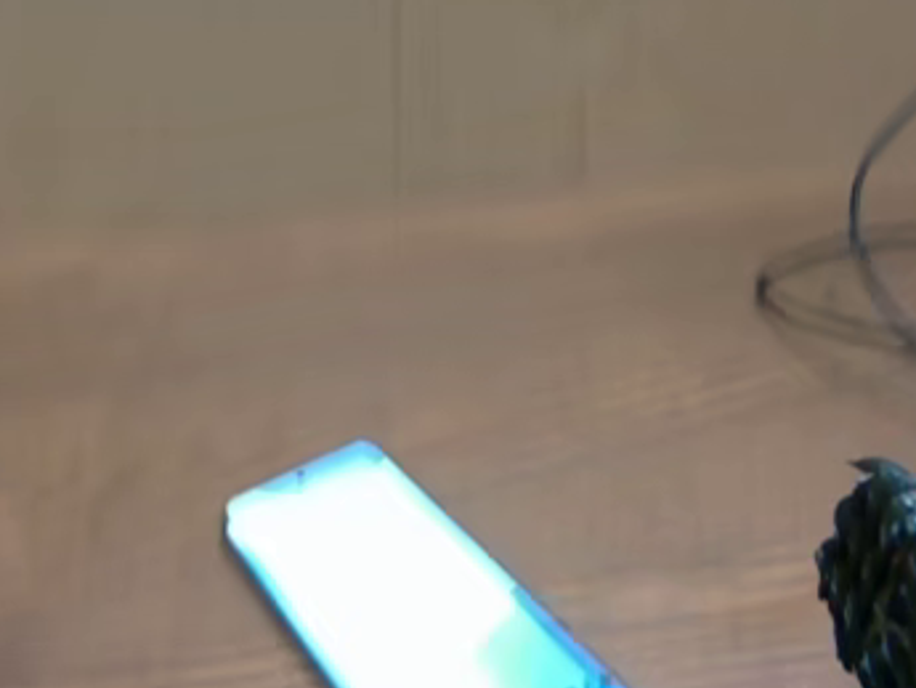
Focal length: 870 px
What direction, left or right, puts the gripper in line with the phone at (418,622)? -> right
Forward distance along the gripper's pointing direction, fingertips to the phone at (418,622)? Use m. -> 0.138
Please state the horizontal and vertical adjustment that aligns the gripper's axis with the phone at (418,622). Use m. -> right by 0.019 and down by 0.182
